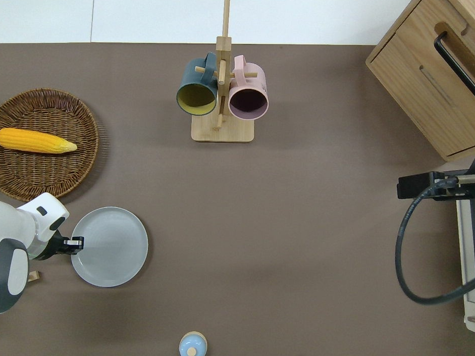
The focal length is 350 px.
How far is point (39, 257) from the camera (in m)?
0.670
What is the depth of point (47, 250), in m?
0.673
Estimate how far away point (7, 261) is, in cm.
51.8
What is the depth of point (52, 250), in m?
0.685
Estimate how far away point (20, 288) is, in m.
0.544
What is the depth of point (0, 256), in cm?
51.5
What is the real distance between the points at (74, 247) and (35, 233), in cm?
14.5
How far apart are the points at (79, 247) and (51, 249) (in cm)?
6.6
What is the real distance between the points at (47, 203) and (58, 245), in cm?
10.0
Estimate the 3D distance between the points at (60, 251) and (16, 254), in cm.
20.2
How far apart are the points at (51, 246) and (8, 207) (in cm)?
14.6
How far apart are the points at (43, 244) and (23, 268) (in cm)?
9.3
